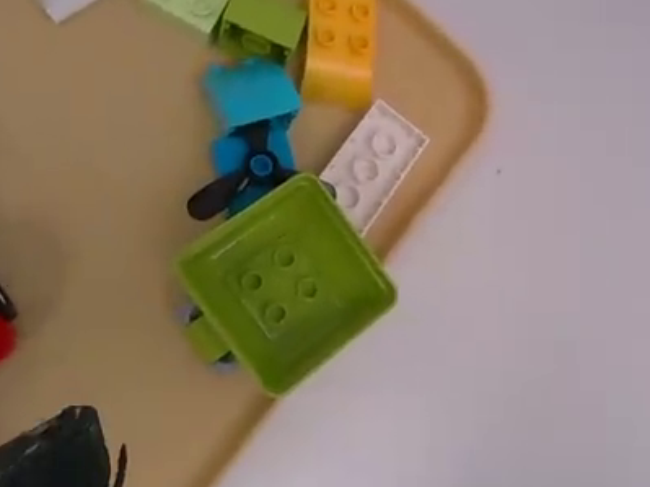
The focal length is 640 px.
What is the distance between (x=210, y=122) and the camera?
0.965 feet

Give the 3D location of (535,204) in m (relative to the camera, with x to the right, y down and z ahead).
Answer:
(0.112, -0.021, 0.328)

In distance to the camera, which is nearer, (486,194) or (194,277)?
(194,277)

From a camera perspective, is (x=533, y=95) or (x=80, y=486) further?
(x=533, y=95)

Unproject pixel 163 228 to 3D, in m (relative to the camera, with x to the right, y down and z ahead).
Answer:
(-0.068, -0.007, 0.284)

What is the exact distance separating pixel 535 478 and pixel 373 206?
0.510ft

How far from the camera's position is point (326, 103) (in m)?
0.307

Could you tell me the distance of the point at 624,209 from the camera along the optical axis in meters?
0.341

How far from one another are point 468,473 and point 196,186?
18.3 centimetres

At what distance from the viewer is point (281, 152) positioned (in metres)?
0.276

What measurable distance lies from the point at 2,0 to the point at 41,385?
0.161 meters

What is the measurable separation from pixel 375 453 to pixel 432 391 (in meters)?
0.039

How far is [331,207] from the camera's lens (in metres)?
0.255

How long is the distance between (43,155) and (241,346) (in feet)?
0.386

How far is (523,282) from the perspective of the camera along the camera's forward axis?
1.050 ft

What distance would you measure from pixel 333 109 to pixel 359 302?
0.328ft

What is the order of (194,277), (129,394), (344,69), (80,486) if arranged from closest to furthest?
1. (80,486)
2. (194,277)
3. (129,394)
4. (344,69)

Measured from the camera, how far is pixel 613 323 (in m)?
0.329

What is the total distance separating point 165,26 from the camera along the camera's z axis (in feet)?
0.967

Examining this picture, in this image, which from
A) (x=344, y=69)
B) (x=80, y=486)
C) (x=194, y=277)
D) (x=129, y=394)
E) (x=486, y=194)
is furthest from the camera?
(x=486, y=194)

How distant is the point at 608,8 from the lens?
360 mm

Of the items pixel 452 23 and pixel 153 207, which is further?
pixel 452 23

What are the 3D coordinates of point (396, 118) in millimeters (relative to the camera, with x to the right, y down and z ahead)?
(35, -61, 306)
